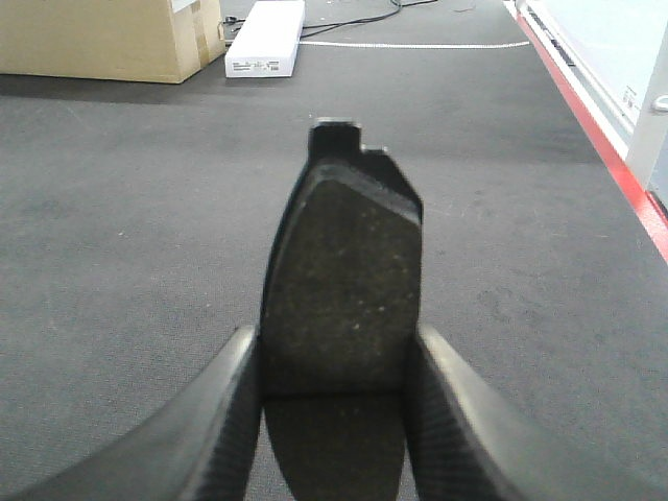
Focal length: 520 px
estimated depth of the surface at (415, 443): 11 centimeters
the surface at (62, 148) depth from viewpoint: 81 centimeters
the surface at (41, 237) camera distance: 61 centimeters
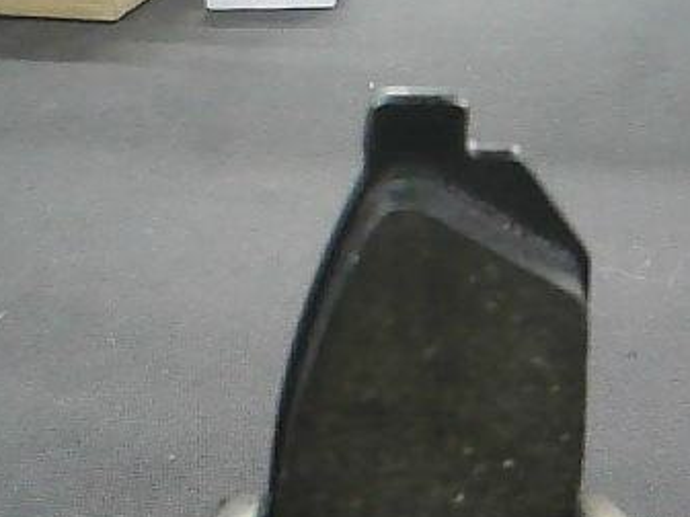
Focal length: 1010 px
estimated depth of the surface at (528, 136): 81 centimeters
the surface at (35, 21) depth from viewpoint: 111 centimeters
the surface at (348, 501) camera distance: 12 centimeters
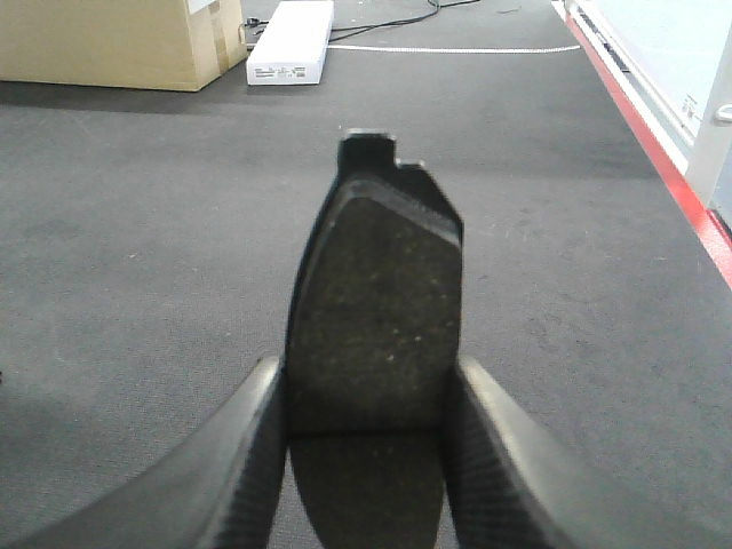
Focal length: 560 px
estimated depth of the surface at (312, 45): 115 centimeters
the surface at (156, 341) depth from viewpoint: 50 centimeters
the surface at (622, 339) camera distance: 49 centimeters
